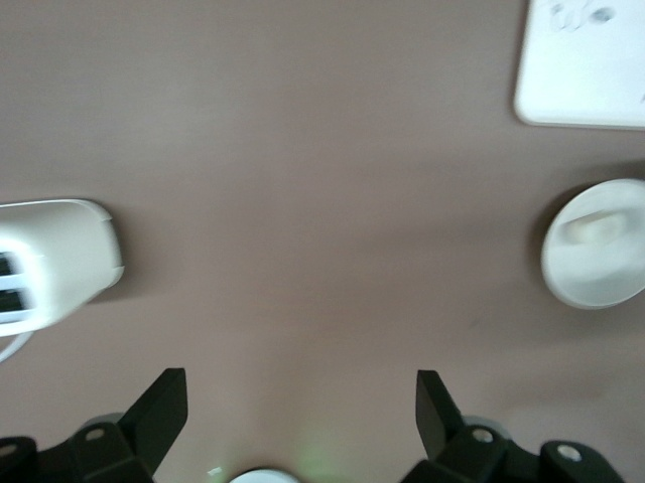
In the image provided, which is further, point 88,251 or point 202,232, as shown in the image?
point 202,232

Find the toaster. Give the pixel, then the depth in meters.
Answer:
(50, 261), 0.422 meters

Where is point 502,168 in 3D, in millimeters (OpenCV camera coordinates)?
(259, -113, 570)

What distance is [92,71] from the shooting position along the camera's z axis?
0.506 meters

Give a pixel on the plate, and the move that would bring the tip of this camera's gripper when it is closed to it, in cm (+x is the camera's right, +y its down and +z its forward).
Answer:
(595, 272), offset (43.9, -2.0, 45.2)

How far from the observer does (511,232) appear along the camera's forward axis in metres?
0.597

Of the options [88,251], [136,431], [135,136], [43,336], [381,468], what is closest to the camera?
[136,431]

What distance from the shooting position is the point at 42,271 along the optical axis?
41.3 cm

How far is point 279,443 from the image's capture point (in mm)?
678

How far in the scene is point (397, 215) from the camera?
22.83 inches

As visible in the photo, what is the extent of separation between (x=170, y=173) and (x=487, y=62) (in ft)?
1.518

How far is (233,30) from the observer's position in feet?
1.647

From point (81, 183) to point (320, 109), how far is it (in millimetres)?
351

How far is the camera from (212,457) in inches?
26.76

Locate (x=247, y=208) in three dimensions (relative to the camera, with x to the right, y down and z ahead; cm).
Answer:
(-11.3, -5.4, 56.5)

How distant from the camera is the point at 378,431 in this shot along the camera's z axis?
2.237 ft

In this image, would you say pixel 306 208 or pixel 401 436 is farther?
pixel 401 436

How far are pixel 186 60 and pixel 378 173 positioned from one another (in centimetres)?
29.8

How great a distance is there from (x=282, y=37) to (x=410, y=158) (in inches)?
9.31
